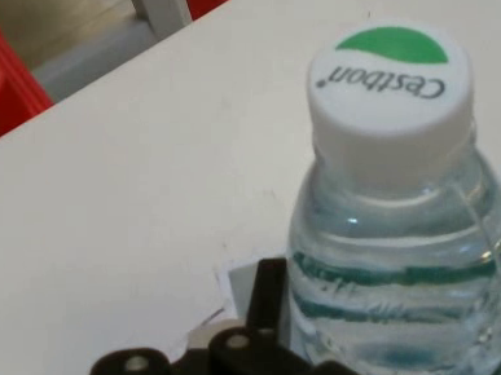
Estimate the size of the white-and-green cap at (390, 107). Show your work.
Real span ≈ 3.3 cm
Edge pixels: (390, 25), (390, 188)
Apparent span = 188 - 25 = 163 px
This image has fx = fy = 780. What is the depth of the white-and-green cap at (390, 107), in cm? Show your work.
Depth = focal length * real span / apparent span = 780 * 3.3 / 163 = 15.8 cm
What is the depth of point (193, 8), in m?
0.709
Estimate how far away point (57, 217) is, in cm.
38.2
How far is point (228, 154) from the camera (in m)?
0.394
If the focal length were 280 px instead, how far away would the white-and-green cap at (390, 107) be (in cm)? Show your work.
Depth = focal length * real span / apparent span = 280 * 3.3 / 163 = 5.7 cm
